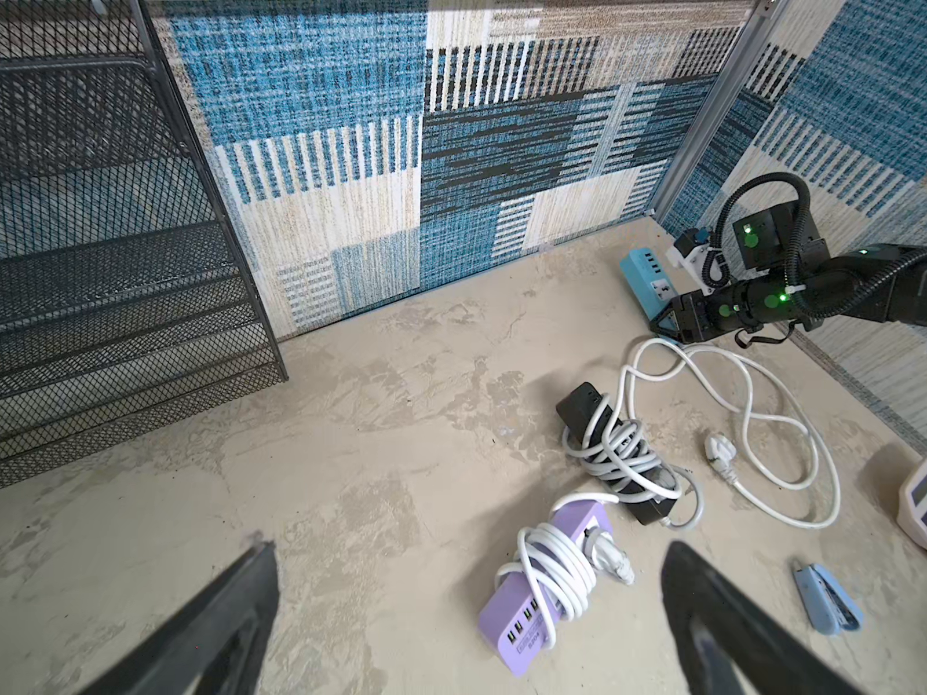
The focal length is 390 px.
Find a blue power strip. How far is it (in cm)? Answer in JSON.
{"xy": [642, 284], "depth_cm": 65.3}
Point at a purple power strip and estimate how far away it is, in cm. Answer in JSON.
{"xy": [513, 626], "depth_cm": 33.0}
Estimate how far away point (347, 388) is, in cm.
49.7
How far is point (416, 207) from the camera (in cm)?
50.9
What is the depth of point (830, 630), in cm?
40.0
